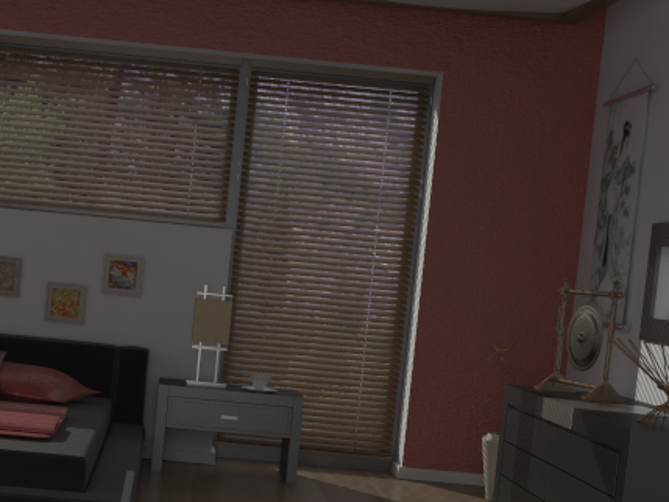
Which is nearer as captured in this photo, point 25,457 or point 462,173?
point 25,457

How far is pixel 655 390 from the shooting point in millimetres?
5996

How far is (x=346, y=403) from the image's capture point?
24.2ft

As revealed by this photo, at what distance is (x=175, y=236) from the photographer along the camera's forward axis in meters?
6.98

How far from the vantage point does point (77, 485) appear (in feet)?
15.3

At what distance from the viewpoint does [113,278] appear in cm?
694

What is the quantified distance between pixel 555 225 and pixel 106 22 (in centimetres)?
252

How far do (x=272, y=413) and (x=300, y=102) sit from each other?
176 centimetres

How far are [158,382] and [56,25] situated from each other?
188 cm

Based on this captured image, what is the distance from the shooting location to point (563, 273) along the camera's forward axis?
24.0 ft

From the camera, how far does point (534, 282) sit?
23.9 feet

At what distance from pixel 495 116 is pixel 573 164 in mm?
475

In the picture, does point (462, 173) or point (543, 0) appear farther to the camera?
point (462, 173)

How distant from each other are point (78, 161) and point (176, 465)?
1.70 meters

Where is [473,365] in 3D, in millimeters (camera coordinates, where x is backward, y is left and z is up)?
(-7256, -715, -598)

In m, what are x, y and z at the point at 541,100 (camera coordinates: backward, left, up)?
(-7.31, -1.05, 0.76)

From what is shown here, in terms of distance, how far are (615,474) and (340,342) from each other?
2861 mm

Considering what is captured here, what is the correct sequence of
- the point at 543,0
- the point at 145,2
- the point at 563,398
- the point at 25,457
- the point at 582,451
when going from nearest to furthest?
the point at 25,457 < the point at 582,451 < the point at 563,398 < the point at 543,0 < the point at 145,2

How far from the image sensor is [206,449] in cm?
699

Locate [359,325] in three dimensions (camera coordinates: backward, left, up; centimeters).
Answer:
(-737, -13, -39)

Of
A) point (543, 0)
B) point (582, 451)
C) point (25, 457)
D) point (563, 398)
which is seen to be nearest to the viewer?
point (25, 457)

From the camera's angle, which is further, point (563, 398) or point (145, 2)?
point (145, 2)

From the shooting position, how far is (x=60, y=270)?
6913 mm
